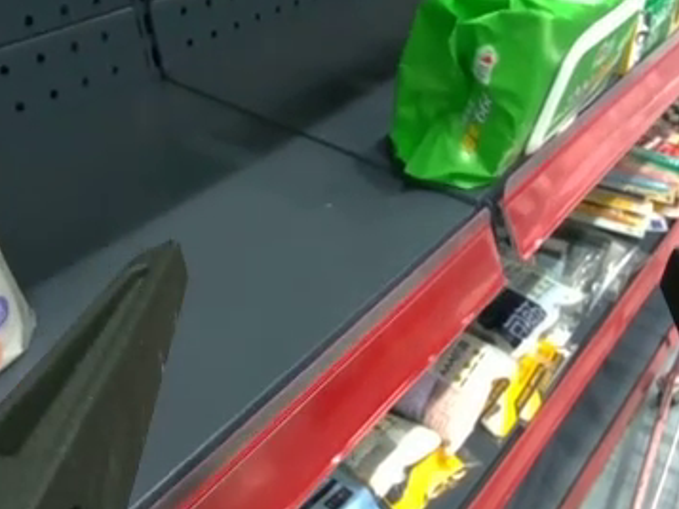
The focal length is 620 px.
Which is the more faraway one, the grey shelf board near (250, 268) or point (202, 50)?
a: the grey shelf board near (250, 268)
b: point (202, 50)
Answer: b
Nearer to camera: point (322, 451), or point (480, 500)?
a: point (480, 500)
b: point (322, 451)
Answer: b
What depth would a depth sensor at the camera report for point (290, 308)?
a: 13 cm
b: 64 cm
c: 29 cm
Answer: c
I'm checking: point (503, 38) further than 10 cm from the camera?
a: Yes
b: No
Answer: a
what depth is point (168, 226) at
a: 17 cm
b: 36 cm
c: 8 cm
d: 76 cm
Answer: b
What's the depth of point (407, 242) in this frame?
a: 48 cm
b: 73 cm
c: 32 cm
Answer: c
what is distance between point (168, 226) and the grey shelf board near (250, 268)
a: 7 cm
b: 14 cm
Answer: a
Determine the distance from point (322, 451) to point (407, 242).
a: 11 cm
b: 28 cm
c: 18 cm
d: 7 cm
Answer: a
